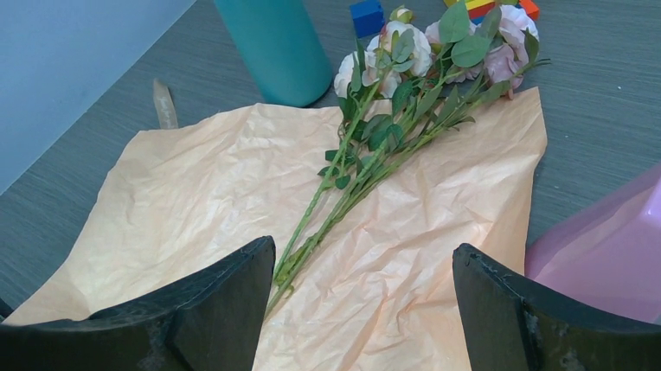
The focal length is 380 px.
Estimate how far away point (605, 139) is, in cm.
37.5
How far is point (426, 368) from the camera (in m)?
0.299
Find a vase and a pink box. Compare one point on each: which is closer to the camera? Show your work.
Vase: pixel (268, 25), depth: about 39.1 cm
Pink box: pixel (635, 257), depth: about 15.2 cm
Compare the depths: 15.2 < 39.1
Closer to the camera: pink box
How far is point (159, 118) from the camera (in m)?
0.541
